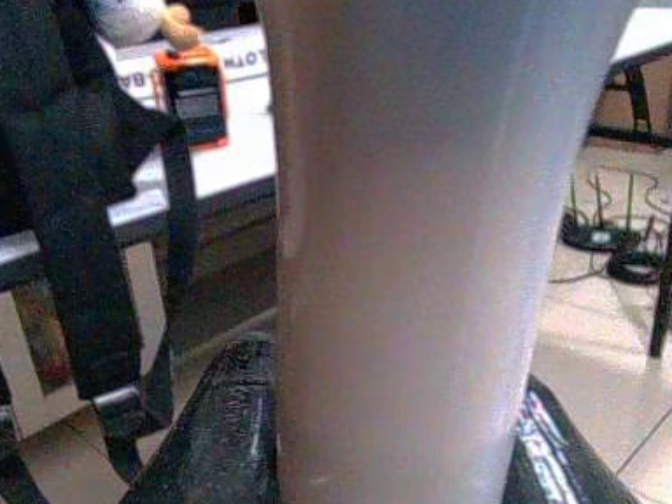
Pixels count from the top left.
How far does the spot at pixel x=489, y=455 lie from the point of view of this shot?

From the viewpoint of this photo, the spot at pixel x=489, y=455 is 0.059 m away.

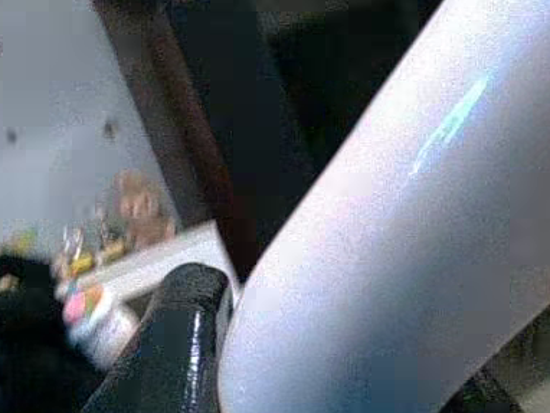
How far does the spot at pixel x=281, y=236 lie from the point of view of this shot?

From the viewpoint of this photo, the spot at pixel x=281, y=236 is 0.067 m away.

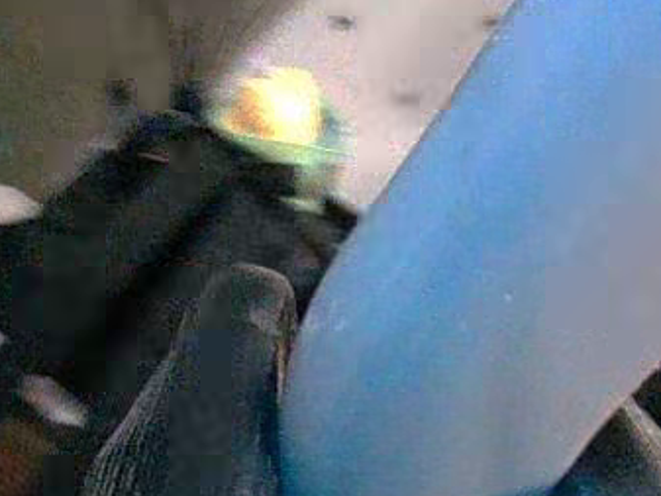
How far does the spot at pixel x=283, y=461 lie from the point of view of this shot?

From the viewpoint of this photo, the spot at pixel x=283, y=461 is 0.066 m away.

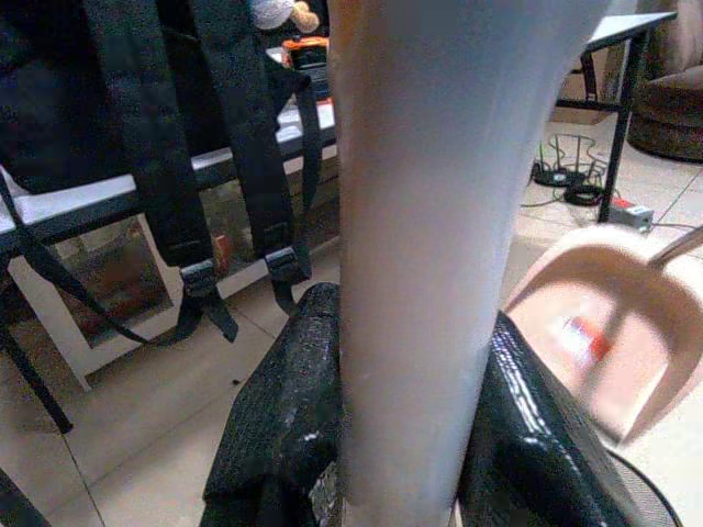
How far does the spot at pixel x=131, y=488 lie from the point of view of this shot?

From the viewpoint of this photo, the spot at pixel x=131, y=488 is 0.836 m away.

